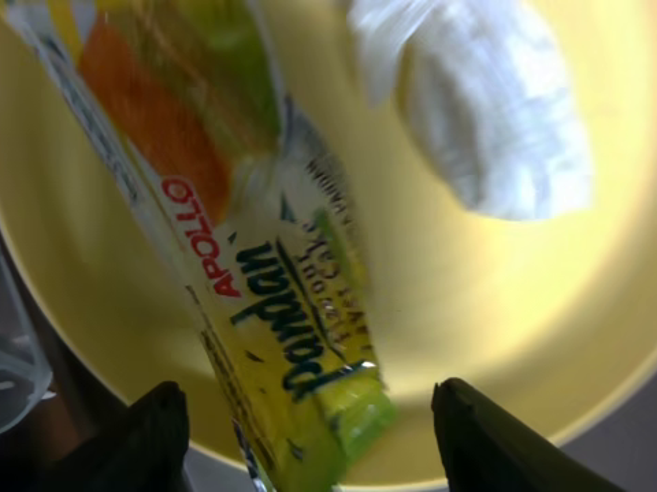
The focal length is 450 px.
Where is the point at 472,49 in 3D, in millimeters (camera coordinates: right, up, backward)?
(32, 44, -100)

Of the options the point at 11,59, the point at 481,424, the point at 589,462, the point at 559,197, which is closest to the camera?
the point at 481,424

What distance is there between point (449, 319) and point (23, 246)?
10.9 centimetres

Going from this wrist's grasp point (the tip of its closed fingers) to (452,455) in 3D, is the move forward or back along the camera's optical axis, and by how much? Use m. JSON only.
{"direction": "back", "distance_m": 0.018}

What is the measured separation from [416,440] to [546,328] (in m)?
0.050

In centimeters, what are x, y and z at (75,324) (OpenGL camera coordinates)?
(-5.9, -1.8, -9.9)

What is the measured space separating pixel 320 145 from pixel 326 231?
2.4 centimetres

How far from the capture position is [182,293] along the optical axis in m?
0.105

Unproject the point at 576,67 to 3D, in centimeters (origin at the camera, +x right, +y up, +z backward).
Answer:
(7.0, 5.0, -12.8)

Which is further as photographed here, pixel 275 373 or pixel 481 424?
pixel 275 373

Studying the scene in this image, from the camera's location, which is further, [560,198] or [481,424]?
[560,198]

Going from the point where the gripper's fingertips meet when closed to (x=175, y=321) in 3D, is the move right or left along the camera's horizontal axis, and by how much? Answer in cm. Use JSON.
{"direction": "left", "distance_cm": 3.3}

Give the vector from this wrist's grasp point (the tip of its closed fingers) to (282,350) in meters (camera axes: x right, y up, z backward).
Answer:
(-0.006, 0.008, -0.016)

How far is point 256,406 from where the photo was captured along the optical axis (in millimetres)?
103

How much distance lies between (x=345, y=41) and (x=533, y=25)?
4.4 centimetres

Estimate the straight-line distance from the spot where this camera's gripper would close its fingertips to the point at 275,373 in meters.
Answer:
0.016

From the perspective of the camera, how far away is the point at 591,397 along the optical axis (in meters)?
0.122

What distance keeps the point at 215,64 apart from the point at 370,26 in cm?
3.8

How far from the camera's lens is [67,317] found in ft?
0.323

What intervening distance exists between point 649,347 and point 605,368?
0.47 inches

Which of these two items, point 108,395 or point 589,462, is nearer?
point 108,395

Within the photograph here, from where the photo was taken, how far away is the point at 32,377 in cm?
11.3

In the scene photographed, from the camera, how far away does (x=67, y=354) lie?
0.367ft

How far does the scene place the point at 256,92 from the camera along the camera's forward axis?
4.25 inches

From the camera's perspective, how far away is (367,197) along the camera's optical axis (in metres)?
0.123

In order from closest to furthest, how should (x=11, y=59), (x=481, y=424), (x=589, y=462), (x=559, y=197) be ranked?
1. (x=481, y=424)
2. (x=11, y=59)
3. (x=559, y=197)
4. (x=589, y=462)

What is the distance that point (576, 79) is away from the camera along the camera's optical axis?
12.8 cm
